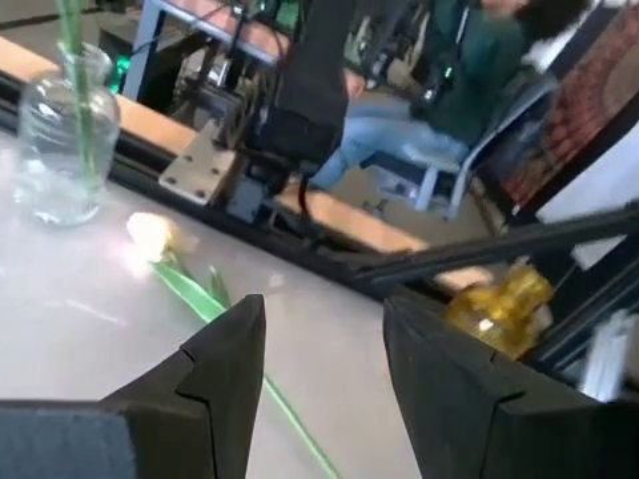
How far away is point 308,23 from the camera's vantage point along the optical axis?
1.122 ft

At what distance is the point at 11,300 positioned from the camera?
25.6 cm

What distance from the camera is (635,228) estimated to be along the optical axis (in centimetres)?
39.2

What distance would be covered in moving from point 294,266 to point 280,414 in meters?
0.166

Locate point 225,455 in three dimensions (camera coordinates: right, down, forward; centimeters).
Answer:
(-1.5, 3.3, 6.5)

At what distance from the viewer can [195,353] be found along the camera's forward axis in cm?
7.1

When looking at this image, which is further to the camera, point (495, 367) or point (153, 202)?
point (153, 202)

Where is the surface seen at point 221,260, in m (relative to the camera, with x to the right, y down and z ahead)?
(-0.089, 0.019, 0.384)

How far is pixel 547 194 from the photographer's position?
3.064 metres

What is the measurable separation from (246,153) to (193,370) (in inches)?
13.06

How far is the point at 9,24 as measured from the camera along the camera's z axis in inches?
95.37

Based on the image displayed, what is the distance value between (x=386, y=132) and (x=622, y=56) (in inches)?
85.77

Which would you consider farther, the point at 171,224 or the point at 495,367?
the point at 171,224

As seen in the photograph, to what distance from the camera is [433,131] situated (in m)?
1.820

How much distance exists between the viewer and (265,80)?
0.355m

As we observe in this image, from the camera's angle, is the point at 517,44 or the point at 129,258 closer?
the point at 129,258

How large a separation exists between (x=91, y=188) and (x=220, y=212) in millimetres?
119

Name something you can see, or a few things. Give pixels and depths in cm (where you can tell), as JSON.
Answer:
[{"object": "clear glass vase", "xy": [68, 133]}, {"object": "amber jar", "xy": [506, 306], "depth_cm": 33.7}]
